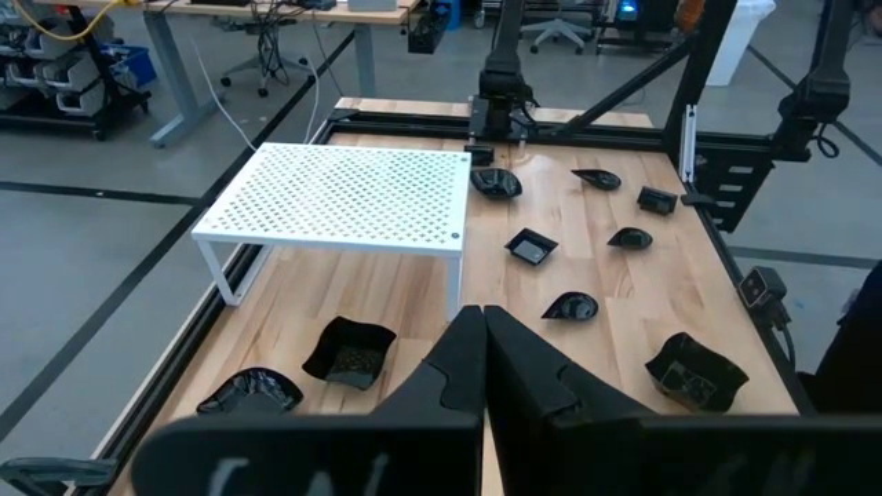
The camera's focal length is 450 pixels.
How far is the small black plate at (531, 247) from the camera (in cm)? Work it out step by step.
True size ≈ 6.1 cm
Edges: (513, 238), (547, 255)
Size in pixels = sqrt((547 - 513)^2 + (255 - 238)^2) = 38 px
Distance from the camera = focal length * true size / size in pixels = 450 * 6.1 / 38 = 72.2 cm
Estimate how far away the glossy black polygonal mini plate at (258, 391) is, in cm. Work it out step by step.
True size ≈ 9.2 cm
Edges: (215, 391), (301, 391)
Size in pixels = 301 - 215 = 86 px
Distance from the camera = focal length * true size / size in pixels = 450 * 9.2 / 86 = 48.1 cm
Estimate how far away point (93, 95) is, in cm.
259.3
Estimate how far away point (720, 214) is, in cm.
101.8
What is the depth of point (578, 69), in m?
3.466
